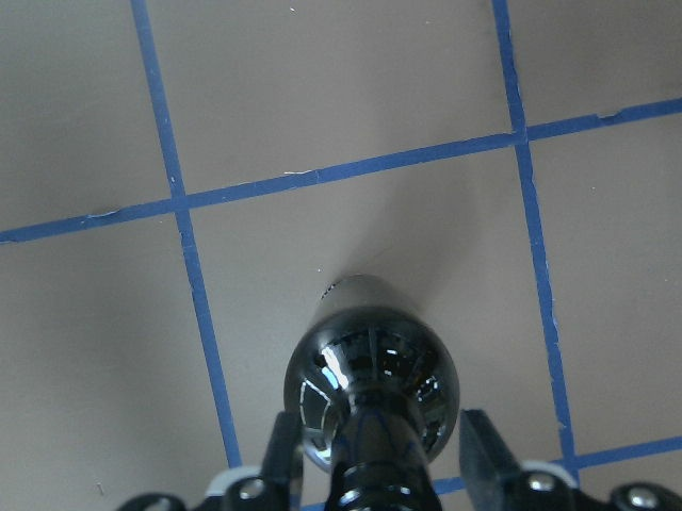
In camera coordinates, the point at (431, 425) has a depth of 19.2 centimeters.
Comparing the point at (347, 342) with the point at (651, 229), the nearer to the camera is the point at (347, 342).
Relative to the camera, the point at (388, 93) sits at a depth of 34.0 centimeters.
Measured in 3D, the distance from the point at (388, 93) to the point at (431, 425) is 23.2 centimeters.
